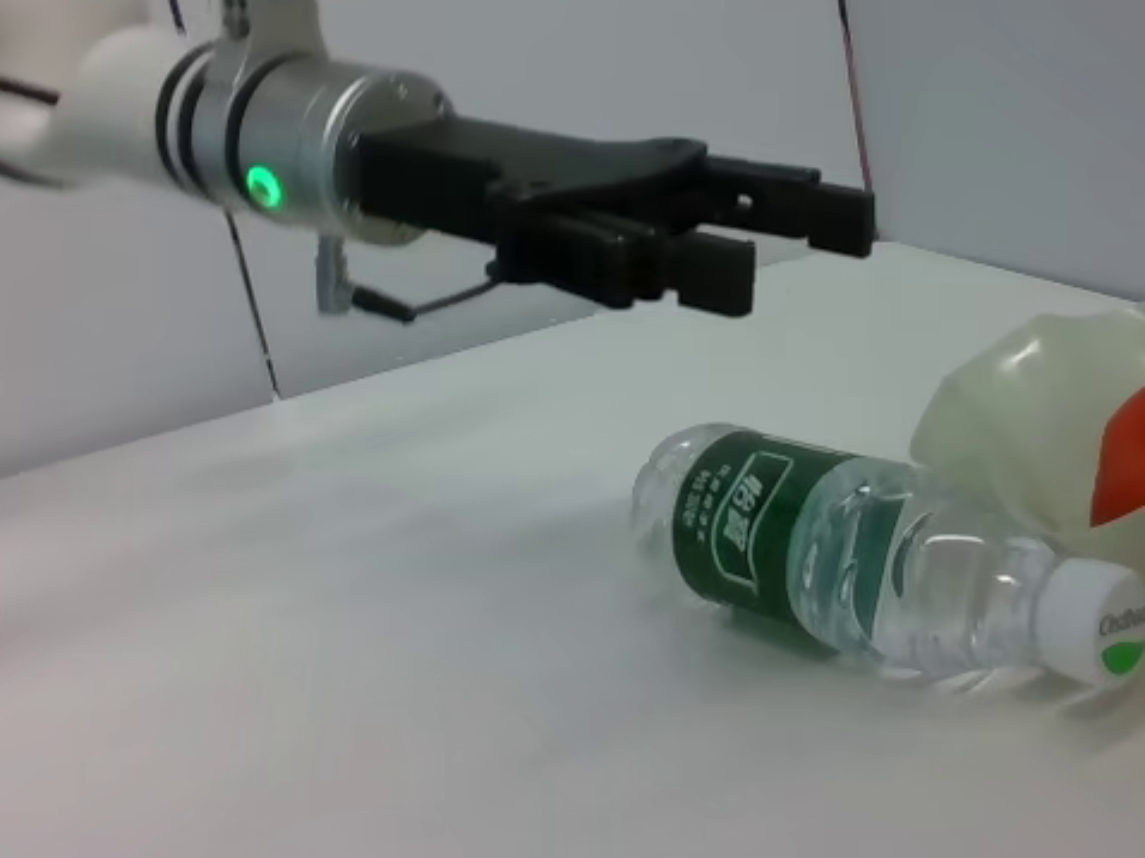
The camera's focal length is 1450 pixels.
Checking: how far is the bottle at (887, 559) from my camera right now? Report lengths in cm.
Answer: 41.9 cm
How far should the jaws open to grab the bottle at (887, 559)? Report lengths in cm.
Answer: 6.0 cm
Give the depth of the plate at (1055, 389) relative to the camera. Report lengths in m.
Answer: 0.541 m
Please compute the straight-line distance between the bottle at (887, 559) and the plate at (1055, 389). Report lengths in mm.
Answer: 152 mm
